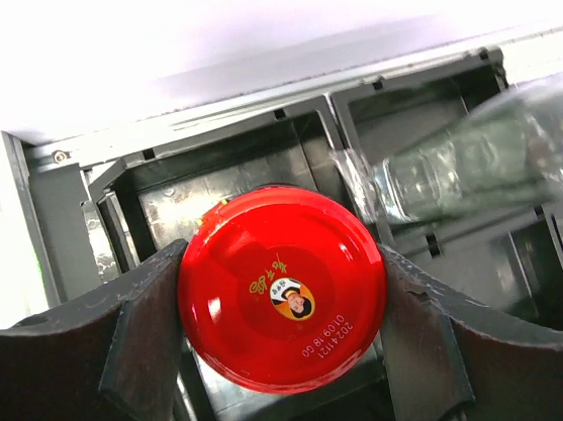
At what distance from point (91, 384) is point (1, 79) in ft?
0.834

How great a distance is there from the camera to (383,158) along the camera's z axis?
0.348 metres

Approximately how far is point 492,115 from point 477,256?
0.664 ft

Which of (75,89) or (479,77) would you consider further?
(479,77)

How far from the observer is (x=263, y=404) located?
324mm

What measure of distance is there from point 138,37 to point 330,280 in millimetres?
208

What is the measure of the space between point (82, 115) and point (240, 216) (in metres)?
0.281

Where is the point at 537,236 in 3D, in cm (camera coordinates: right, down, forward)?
(22.1, 2.3, 33.2)

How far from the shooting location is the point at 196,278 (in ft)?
0.385

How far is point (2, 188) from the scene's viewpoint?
0.319m

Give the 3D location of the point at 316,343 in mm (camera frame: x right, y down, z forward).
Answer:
(11, 41, 122)

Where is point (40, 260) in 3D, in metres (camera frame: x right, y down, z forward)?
(-0.196, 0.041, 0.324)

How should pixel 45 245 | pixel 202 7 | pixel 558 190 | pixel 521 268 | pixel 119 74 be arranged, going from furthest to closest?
pixel 521 268 > pixel 45 245 > pixel 119 74 > pixel 202 7 > pixel 558 190

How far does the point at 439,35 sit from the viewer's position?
380 mm

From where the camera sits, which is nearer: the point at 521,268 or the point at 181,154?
the point at 181,154

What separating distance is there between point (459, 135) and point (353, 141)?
70 millimetres

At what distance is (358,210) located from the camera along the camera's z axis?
260 mm

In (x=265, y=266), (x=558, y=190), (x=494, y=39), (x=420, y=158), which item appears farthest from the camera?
(x=494, y=39)

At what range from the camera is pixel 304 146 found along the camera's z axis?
0.340 metres

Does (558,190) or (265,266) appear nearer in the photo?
(265,266)

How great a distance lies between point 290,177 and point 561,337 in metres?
0.280

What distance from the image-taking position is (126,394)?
8.6 cm

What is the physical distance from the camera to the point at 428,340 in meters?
0.091
